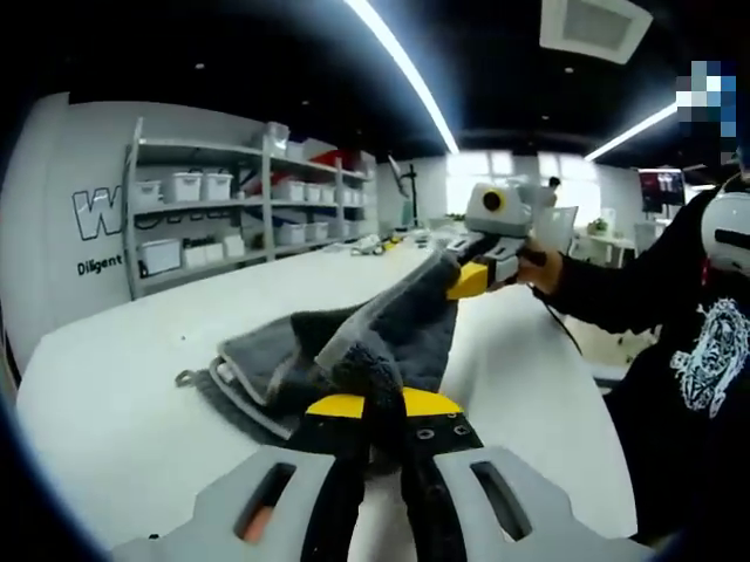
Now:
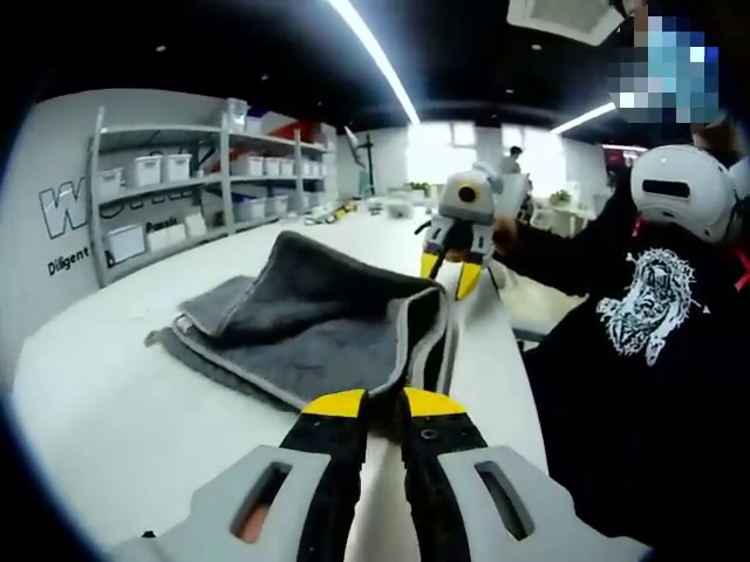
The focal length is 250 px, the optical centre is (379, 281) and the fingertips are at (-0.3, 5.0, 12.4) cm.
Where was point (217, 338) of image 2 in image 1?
[265, 398]
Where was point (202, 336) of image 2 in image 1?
[247, 393]
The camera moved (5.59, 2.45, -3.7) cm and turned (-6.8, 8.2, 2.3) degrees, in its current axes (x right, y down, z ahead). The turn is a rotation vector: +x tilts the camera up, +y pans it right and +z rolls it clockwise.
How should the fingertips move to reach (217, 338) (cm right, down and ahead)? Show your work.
In image 1: (265, 398)
Lens distortion: too large to triangulate
Depth ≈ 20.8 cm
Right of the camera ≈ -16.3 cm
Down from the camera ≈ 5.8 cm
Offset = (right, down, depth) - fingertips = (-16.3, 5.8, 20.8) - (-0.3, 5.0, 12.4) = (-16.0, 0.8, 8.4) cm
Between the fingers? no
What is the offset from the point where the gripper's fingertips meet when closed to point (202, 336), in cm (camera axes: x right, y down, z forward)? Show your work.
In image 1: (247, 393)
Lens distortion: too large to triangulate
Depth ≈ 21.9 cm
Right of the camera ≈ -19.5 cm
Down from the camera ≈ 6.1 cm
Offset = (right, down, depth) - fingertips = (-19.5, 6.1, 21.9) - (-0.3, 5.0, 12.4) = (-19.2, 1.1, 9.5) cm
Between the fingers? no
